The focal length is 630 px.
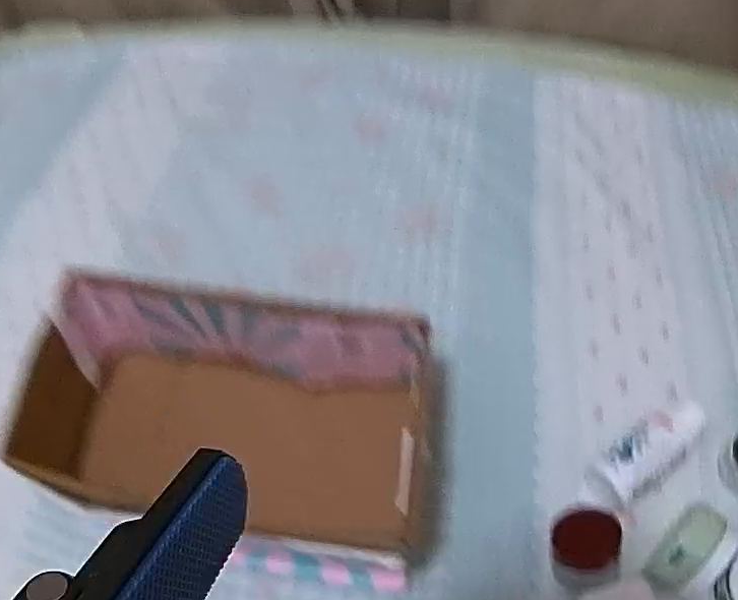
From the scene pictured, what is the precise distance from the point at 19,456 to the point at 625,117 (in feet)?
2.318

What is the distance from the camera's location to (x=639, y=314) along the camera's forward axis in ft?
1.690

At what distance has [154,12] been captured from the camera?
821 mm

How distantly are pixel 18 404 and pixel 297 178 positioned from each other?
1.180 ft

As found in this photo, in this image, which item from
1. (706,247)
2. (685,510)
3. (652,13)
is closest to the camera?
(685,510)

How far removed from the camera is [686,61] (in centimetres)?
70.7

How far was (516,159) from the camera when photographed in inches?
25.24

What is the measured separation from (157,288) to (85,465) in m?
0.162

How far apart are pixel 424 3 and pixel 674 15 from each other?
0.346 m

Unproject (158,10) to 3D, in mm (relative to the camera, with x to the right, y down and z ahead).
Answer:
(-328, -411, 816)

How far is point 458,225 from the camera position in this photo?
0.590 m

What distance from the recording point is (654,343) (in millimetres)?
496

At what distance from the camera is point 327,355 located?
1.477 ft

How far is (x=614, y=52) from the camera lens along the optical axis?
731 mm

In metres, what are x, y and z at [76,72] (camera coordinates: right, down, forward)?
(-0.445, -0.321, 0.810)

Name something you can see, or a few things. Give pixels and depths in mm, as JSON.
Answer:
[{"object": "open cardboard box", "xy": [238, 431], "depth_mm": 471}]

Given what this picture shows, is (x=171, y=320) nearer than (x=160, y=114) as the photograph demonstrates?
Yes
